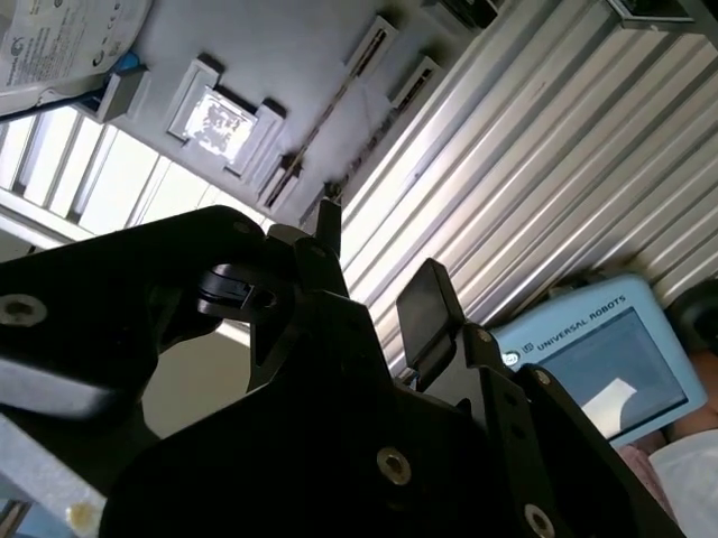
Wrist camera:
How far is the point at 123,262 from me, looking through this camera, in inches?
Approx. 3.2 in

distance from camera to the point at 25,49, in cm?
Approx. 17.9 cm

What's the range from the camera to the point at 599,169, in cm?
Approx. 33.5 cm

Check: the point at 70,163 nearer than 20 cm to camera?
Nope

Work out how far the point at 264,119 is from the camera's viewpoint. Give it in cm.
Approx. 29.3 cm

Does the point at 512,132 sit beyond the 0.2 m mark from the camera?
Yep

